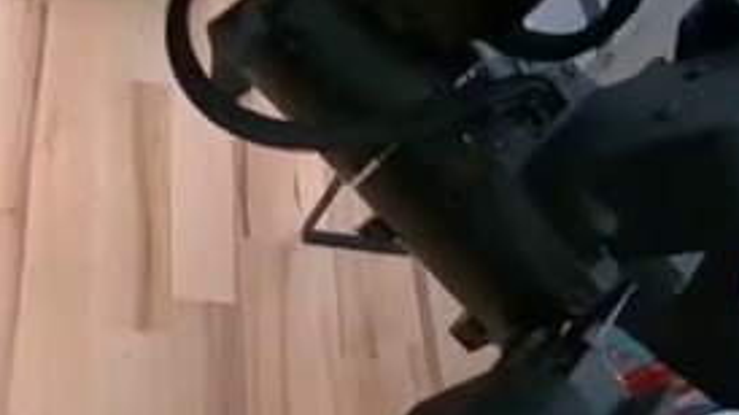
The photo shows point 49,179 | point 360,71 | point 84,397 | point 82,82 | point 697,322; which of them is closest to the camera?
point 360,71

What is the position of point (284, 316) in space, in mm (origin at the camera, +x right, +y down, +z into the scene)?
(-56, 71, 563)

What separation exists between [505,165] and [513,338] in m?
0.048

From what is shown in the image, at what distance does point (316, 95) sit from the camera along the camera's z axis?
0.244 metres

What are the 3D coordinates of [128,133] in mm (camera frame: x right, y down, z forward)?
(-168, -51, 597)

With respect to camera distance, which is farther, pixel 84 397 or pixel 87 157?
pixel 87 157

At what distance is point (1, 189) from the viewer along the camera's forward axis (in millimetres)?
530

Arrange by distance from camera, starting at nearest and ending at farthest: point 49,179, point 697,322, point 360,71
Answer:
point 360,71 → point 697,322 → point 49,179

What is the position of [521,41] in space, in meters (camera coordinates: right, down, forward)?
(0.039, -0.043, 0.247)

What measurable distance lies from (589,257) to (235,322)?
34.5 cm

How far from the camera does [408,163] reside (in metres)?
0.242

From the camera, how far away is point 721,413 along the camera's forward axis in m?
0.284

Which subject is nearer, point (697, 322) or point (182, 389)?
point (697, 322)

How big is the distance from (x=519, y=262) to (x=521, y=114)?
3.9 centimetres

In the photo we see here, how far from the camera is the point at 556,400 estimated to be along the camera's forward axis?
21.1 cm

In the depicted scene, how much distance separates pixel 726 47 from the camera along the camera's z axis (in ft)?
0.770

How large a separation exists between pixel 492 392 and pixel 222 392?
329 millimetres

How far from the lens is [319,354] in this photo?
0.557 meters

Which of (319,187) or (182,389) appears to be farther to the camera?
(319,187)

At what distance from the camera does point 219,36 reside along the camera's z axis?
0.892 ft

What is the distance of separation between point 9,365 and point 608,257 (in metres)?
0.360

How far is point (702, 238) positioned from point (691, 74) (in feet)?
0.138

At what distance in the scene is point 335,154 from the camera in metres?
0.253
